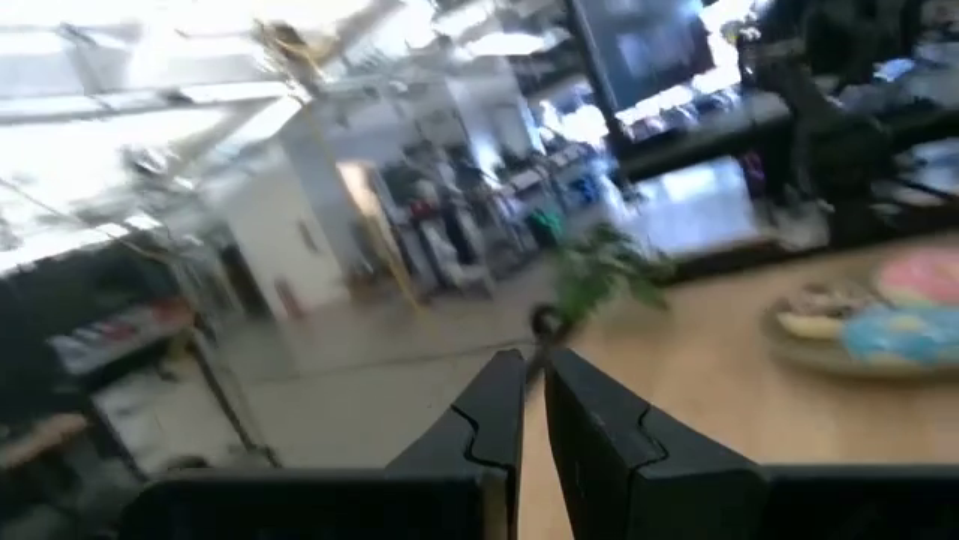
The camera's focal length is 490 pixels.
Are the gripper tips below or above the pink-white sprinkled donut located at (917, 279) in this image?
below
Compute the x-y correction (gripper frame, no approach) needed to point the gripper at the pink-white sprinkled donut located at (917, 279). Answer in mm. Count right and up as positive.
(345, -83)
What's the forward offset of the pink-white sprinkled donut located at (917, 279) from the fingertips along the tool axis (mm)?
273
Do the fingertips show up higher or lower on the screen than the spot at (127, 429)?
higher
